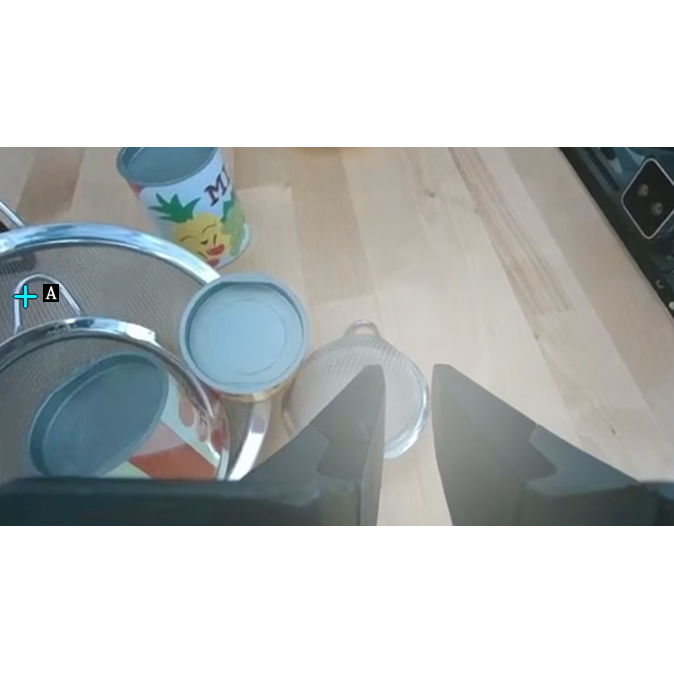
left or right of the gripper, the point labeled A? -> left
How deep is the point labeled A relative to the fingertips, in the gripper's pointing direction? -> about 11.6 cm
